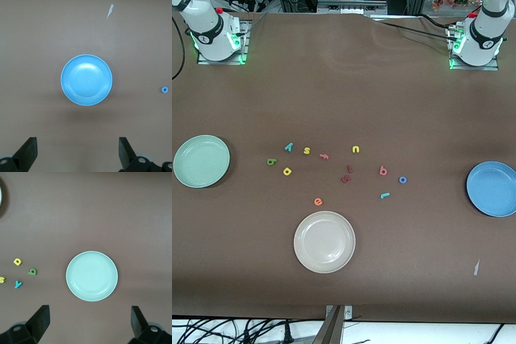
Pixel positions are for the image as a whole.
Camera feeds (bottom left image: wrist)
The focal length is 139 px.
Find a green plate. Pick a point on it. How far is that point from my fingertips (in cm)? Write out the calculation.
Where the fingertips would meet: pixel (91, 309), depth: about 16.4 cm
Green plate: pixel (91, 276), depth: about 55.3 cm
Forward = object depth - fingertip depth = 55.3 - 16.4 = 38.9 cm
Right of the fingertips: about -2.5 cm
Down from the fingertips: about 1.0 cm
Total distance = sqrt(forward^2 + right^2 + down^2) = sqrt(38.9^2 + (-2.5)^2 + 1.0^2) = 39.0 cm
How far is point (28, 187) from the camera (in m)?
0.514
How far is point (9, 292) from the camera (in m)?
0.573
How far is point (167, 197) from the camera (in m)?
0.511
